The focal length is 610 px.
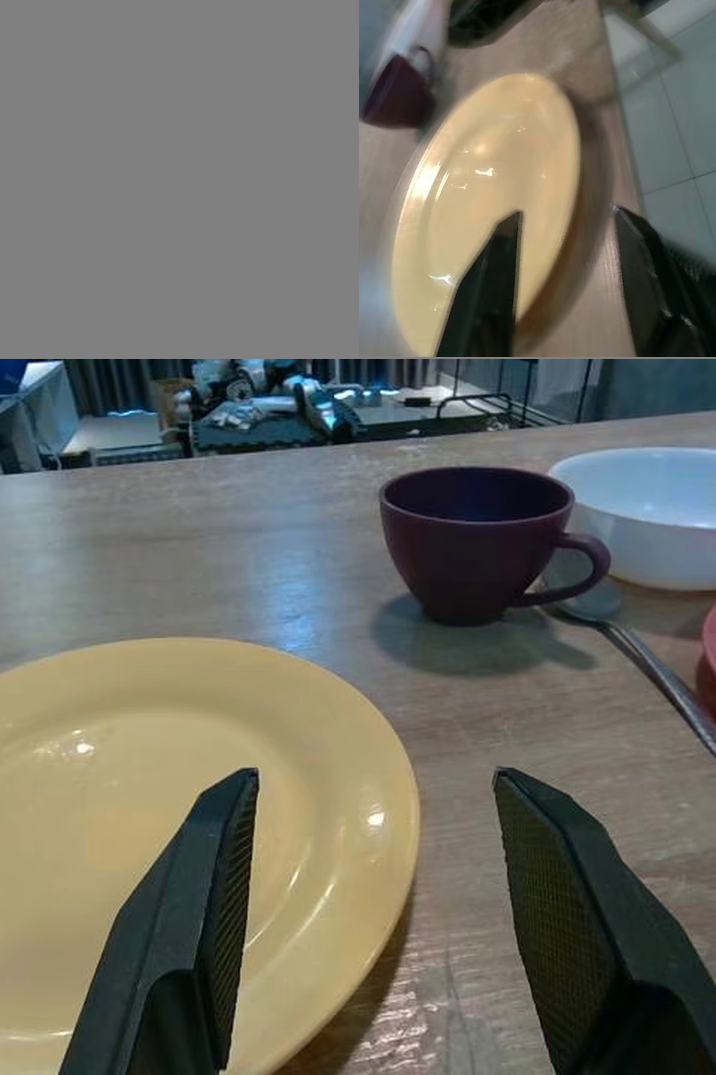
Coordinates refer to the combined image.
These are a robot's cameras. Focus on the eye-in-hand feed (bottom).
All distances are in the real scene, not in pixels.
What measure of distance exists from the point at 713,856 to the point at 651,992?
0.159 m

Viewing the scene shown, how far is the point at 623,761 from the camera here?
239 millimetres

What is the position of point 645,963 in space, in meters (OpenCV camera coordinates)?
(0.031, 0.027, 0.069)

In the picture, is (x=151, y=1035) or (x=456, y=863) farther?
(x=456, y=863)

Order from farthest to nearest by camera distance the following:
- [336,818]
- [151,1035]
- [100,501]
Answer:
1. [100,501]
2. [336,818]
3. [151,1035]

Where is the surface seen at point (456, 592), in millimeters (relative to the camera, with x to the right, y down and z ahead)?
(48, -61, 299)

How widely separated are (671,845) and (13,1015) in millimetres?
201

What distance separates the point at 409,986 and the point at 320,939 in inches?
1.14

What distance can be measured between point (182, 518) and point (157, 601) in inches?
5.83

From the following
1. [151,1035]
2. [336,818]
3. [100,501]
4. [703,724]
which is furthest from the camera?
[100,501]

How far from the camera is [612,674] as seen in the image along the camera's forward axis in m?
0.287

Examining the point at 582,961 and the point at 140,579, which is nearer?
the point at 582,961

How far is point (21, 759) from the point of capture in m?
0.226

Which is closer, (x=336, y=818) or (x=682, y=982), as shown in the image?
(x=682, y=982)

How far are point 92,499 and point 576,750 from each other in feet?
1.505

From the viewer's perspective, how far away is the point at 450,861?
0.657 ft

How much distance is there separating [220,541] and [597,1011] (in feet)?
1.327

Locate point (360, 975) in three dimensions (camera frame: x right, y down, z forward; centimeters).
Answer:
(0.0, 6.4, 15.0)

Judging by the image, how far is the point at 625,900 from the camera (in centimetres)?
7.7

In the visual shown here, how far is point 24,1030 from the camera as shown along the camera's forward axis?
14.5 centimetres

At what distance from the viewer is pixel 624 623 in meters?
0.323

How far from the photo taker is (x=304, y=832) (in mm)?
193

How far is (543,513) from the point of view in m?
0.320
